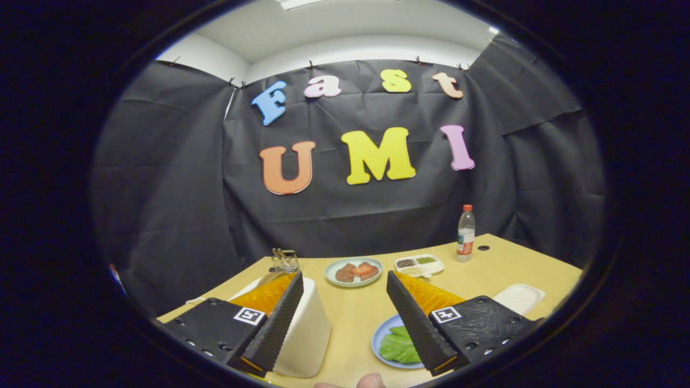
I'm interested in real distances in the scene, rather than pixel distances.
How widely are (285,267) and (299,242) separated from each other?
0.307m

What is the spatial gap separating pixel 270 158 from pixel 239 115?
1.442ft

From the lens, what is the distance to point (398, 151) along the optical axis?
2.782 feet

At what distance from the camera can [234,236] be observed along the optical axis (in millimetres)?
782

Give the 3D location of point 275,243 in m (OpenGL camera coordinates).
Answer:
(-0.396, -0.283, -0.833)

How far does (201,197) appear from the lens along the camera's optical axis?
624 millimetres

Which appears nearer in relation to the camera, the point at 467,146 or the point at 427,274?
the point at 427,274

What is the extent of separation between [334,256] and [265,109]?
1.060 metres

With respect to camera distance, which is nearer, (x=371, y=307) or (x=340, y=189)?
(x=371, y=307)

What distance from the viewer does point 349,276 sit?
51.1 centimetres

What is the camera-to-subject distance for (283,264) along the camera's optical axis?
52.6 centimetres

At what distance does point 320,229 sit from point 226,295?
577 mm

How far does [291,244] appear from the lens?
32.67 inches

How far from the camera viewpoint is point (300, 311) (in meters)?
0.163

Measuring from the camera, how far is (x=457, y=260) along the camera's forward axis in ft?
1.633

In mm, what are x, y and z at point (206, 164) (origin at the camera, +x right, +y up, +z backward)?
(-763, 196, -662)

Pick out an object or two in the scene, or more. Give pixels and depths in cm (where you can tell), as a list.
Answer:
- bottle (466, 233): 48.7 cm
- white toaster (304, 334)
- blue plate (380, 337)
- bench (356, 318): 30.5 cm
